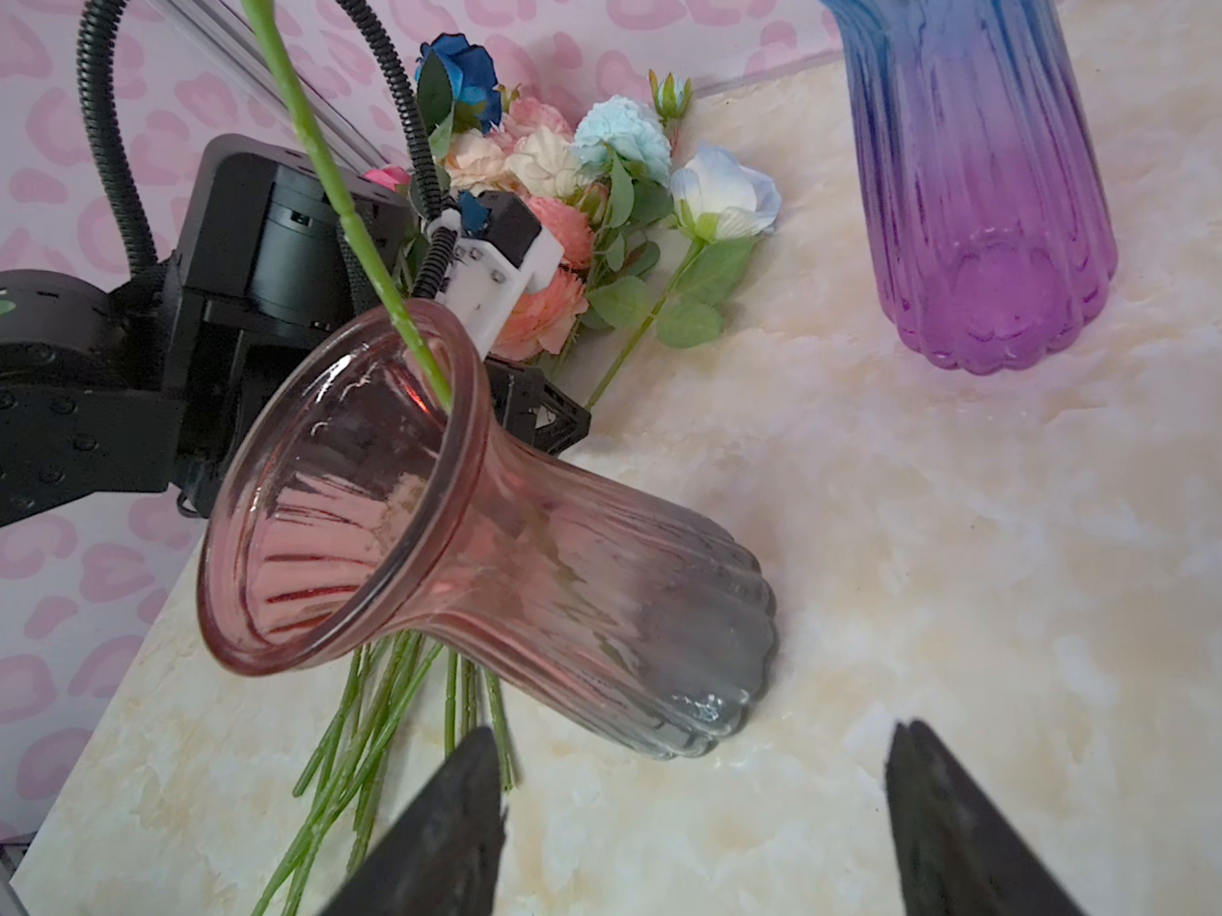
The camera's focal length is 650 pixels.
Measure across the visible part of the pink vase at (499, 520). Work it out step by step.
Actual size ≈ 20.6 cm
Opposite edges: (230, 466), (760, 573)
Size in the image = √((760 - 230)² + (573 - 466)²) = 541 px
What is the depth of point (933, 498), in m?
0.307
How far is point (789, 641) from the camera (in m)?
0.309
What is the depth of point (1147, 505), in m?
0.263
